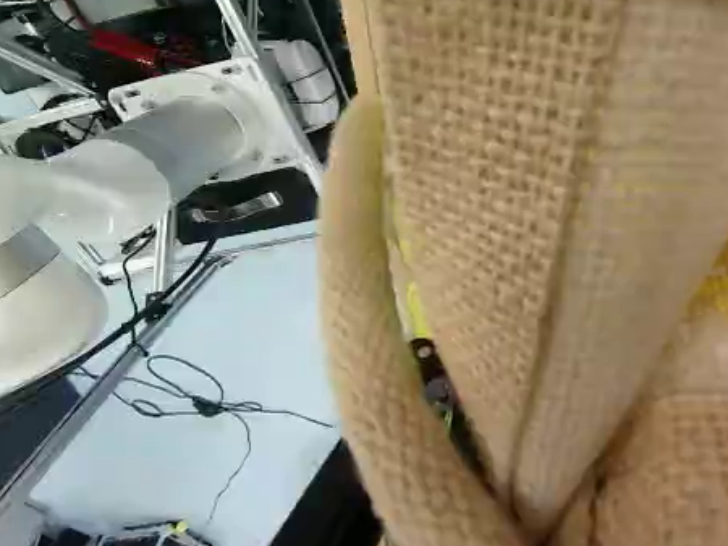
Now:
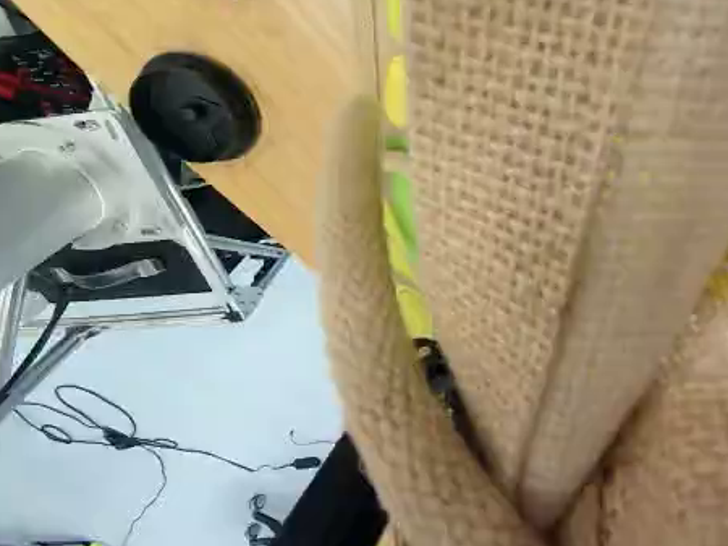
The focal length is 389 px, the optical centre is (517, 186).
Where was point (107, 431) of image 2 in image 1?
[196, 400]
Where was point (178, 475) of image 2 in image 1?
[262, 440]
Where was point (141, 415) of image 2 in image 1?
[226, 381]
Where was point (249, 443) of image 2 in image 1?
[328, 399]
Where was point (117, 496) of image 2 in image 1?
[203, 468]
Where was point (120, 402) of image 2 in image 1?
[209, 369]
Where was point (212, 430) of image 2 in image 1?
[294, 389]
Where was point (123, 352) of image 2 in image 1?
[212, 316]
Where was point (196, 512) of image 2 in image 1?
[278, 478]
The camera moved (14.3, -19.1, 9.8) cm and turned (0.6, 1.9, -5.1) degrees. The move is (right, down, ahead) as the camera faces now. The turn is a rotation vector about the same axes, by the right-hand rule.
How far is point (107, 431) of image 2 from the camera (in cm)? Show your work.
Match in image 1: (196, 400)
Lens distortion: too large to triangulate
Depth ≈ 162.4 cm
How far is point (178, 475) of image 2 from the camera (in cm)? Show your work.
Match in image 1: (262, 440)
Lens distortion: too large to triangulate
Depth ≈ 179.3 cm
